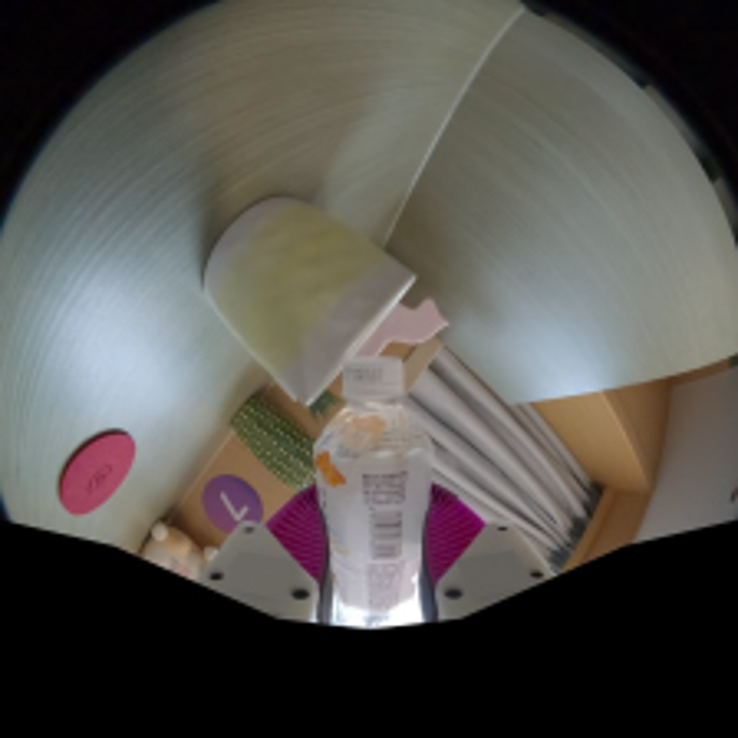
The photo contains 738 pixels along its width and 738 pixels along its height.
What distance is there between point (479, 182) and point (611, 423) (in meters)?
0.99

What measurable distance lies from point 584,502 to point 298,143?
166.4 cm

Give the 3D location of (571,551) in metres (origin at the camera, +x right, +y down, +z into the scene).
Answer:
(1.049, 0.955, 0.951)

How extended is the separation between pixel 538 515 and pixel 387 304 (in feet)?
3.94

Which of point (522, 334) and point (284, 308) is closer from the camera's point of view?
point (284, 308)

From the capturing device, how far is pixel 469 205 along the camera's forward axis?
27.8 cm

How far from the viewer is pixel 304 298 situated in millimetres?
113

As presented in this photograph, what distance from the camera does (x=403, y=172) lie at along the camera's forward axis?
253 millimetres

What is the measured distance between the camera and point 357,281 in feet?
0.38

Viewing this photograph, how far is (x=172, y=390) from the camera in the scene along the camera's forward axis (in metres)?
0.17

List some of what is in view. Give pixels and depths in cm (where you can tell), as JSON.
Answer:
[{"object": "purple round lid", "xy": [232, 502], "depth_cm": 42.9}, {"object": "pink round disc", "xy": [97, 472]}, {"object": "white paper cup", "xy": [308, 291], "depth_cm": 11.3}, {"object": "clear plastic water bottle", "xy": [377, 479]}]

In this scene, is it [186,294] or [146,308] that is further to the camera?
[186,294]

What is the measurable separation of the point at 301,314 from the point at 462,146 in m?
0.26

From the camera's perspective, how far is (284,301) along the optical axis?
115mm

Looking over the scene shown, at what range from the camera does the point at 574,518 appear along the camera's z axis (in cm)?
99.4

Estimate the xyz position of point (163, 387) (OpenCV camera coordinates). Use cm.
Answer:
(-13.8, 1.3, 15.6)

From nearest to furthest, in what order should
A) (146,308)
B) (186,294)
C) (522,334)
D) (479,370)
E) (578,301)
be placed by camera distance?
(146,308), (186,294), (578,301), (522,334), (479,370)

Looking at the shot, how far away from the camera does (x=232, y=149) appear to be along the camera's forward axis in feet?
0.25
